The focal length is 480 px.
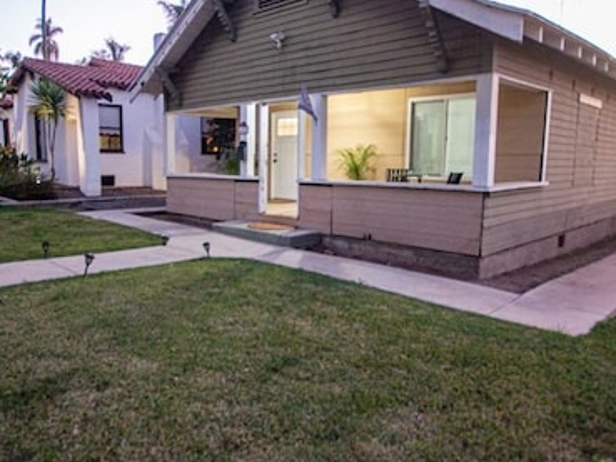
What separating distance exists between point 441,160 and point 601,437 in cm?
637

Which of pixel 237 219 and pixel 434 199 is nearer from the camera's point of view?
pixel 434 199

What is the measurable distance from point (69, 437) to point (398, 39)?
20.2ft

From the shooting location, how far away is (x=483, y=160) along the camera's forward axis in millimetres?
6124

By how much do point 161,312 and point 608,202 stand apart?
1006 cm

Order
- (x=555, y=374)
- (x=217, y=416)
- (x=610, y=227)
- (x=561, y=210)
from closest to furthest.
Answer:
(x=217, y=416)
(x=555, y=374)
(x=561, y=210)
(x=610, y=227)

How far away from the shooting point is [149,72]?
989 centimetres

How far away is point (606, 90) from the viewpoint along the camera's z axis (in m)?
9.75

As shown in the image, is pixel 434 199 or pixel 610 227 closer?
pixel 434 199

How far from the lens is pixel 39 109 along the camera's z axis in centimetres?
1473

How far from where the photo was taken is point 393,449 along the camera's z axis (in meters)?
2.47

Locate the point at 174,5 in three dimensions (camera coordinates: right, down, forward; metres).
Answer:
(-8.18, -13.77, 28.25)

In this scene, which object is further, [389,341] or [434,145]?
[434,145]

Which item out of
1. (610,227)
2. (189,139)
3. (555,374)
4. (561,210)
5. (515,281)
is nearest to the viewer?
(555,374)

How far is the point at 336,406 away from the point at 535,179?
602cm

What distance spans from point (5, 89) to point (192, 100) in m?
10.1

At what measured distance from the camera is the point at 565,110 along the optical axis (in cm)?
806

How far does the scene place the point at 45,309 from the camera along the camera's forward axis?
4.16 metres

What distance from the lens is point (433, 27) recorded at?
602cm

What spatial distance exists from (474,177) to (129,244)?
5.03 m

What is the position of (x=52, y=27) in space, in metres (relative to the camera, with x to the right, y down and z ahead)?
(-21.01, -16.76, 37.34)

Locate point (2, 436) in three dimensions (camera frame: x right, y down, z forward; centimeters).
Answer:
(-152, 102, 233)

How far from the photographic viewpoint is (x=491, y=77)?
5948 mm
